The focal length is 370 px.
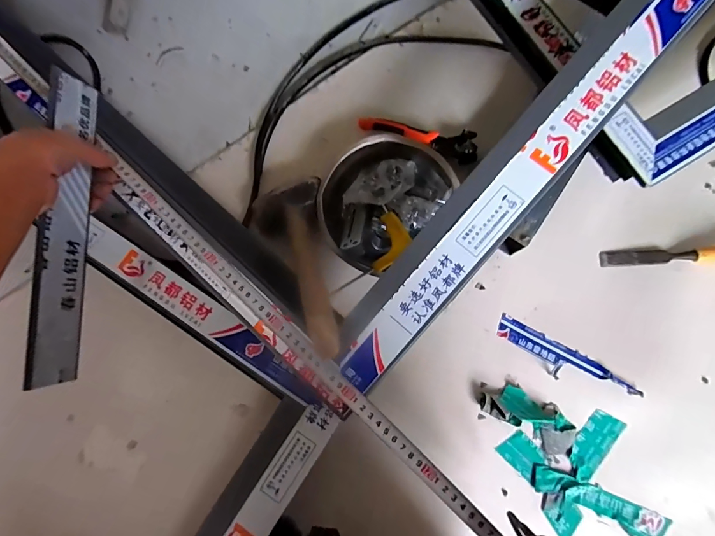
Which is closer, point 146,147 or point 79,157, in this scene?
point 79,157

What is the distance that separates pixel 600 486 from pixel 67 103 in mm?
753

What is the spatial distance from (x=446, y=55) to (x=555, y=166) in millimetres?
333

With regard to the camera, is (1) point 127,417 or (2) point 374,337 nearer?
(2) point 374,337

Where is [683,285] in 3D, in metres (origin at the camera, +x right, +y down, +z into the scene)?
(0.444, 0.024, 0.500)

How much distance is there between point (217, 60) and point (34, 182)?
389 mm

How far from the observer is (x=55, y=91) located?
360 mm

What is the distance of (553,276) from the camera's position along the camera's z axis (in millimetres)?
515

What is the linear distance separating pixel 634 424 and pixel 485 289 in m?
0.253

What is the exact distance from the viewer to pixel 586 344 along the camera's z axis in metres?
0.497

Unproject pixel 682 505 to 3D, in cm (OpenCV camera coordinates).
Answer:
(40.8, 29.9, 46.1)

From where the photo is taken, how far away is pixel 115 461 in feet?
1.524

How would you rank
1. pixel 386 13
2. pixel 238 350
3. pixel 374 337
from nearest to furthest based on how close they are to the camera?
pixel 374 337
pixel 238 350
pixel 386 13

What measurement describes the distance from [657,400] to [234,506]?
1.759 ft

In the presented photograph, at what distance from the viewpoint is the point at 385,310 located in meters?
0.354

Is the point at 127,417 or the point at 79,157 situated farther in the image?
the point at 127,417

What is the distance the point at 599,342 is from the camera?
49.6 centimetres

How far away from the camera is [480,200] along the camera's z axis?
1.148ft

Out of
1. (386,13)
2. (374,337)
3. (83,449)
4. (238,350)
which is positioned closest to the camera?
(374,337)

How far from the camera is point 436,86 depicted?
0.561 m

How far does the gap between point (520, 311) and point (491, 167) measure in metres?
0.246

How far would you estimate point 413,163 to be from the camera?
0.496 metres

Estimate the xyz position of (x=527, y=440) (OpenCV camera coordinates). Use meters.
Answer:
(0.221, 0.223, 0.475)
